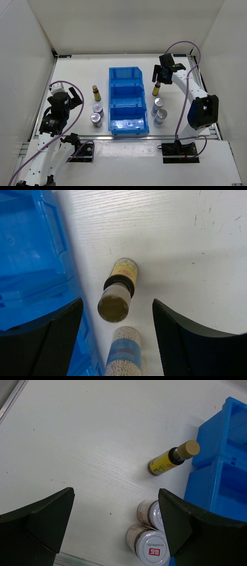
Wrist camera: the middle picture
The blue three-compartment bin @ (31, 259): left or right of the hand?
left
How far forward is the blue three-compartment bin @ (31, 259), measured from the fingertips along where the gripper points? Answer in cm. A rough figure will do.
13
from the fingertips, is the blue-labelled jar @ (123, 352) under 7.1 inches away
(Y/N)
Y
